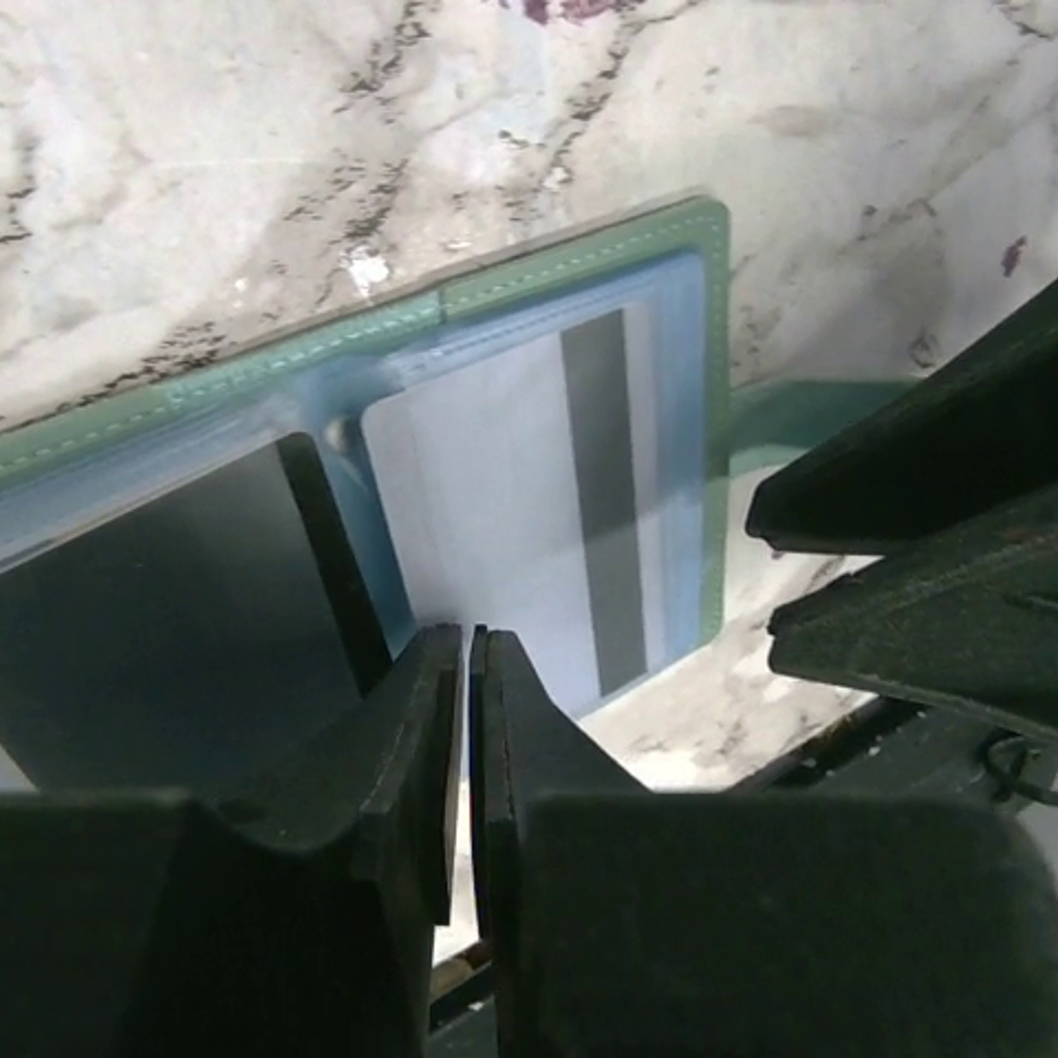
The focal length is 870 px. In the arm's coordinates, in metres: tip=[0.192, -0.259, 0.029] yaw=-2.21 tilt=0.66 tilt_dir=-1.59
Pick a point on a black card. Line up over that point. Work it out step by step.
Black card: pixel (126, 638)
Where the gripper would land: (422, 602)
Offset right in the image: about -0.051 m
Offset up in the image: about 0.018 m (as if seen from straight overhead; perspective puts the point's pixel below the landing spot)
Image right, in the arm's axes = (cos(yaw), sin(yaw)) = (cos(-2.21), sin(-2.21)) = (-0.597, -0.803)
Image up, in the arm's axes = (-sin(yaw), cos(yaw)) = (0.803, -0.597)
Move = offset right * image right + offset up * image up = -0.051 * (-0.597, -0.803) + 0.018 * (0.803, -0.597) = (0.045, 0.030) m
New position = tip + move = (0.192, -0.259) + (0.045, 0.030) = (0.237, -0.229) m
Distance to move = sqrt(0.045^2 + 0.030^2) = 0.054 m
Lined up to begin with (within 0.02 m)? 0.054 >= 0.02, so no
